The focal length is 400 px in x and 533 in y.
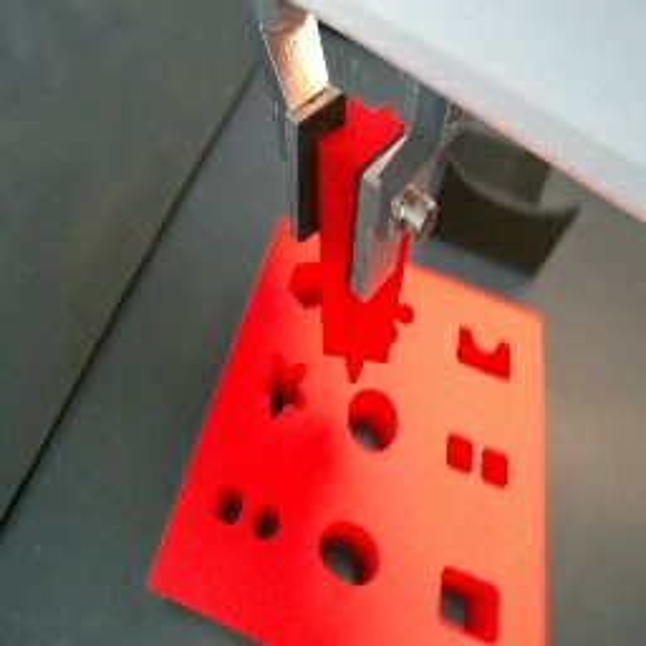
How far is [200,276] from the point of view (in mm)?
373

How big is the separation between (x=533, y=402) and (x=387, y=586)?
6.01 inches

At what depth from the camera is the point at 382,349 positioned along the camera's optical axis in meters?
0.188

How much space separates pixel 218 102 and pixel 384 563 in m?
0.401

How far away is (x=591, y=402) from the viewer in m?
0.353

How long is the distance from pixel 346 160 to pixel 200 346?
248 mm

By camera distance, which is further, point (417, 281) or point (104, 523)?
point (417, 281)

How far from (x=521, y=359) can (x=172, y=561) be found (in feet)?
0.884

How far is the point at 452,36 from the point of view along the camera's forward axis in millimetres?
69

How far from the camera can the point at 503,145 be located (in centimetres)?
43.4

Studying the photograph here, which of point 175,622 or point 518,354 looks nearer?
point 175,622

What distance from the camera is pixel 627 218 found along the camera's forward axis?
452 millimetres

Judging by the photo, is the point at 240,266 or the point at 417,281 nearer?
the point at 417,281

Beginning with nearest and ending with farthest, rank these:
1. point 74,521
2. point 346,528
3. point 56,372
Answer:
point 346,528
point 74,521
point 56,372

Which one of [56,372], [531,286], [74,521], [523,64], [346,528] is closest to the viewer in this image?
[523,64]

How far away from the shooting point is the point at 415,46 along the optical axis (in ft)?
0.239

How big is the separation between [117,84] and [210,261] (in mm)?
144

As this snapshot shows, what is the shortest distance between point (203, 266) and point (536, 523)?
12.32 inches

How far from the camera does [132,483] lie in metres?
0.294

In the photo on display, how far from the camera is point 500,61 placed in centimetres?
6.6

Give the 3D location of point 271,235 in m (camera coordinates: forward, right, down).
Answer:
(0.399, -0.044, -0.068)

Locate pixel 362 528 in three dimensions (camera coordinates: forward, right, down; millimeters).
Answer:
(247, 29, 96)

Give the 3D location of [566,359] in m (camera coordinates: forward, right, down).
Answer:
(0.369, 0.236, 0.024)
